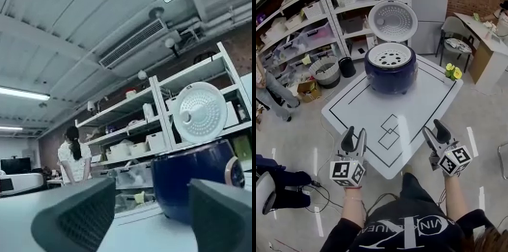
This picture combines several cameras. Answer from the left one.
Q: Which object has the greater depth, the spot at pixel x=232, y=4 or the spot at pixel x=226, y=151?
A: the spot at pixel x=232, y=4
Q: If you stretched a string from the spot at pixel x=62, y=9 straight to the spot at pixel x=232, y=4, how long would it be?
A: 2.50 m
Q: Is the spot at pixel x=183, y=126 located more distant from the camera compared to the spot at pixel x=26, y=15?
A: nope
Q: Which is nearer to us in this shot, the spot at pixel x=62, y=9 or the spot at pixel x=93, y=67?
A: the spot at pixel x=62, y=9
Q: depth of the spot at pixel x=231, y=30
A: 1.61 m
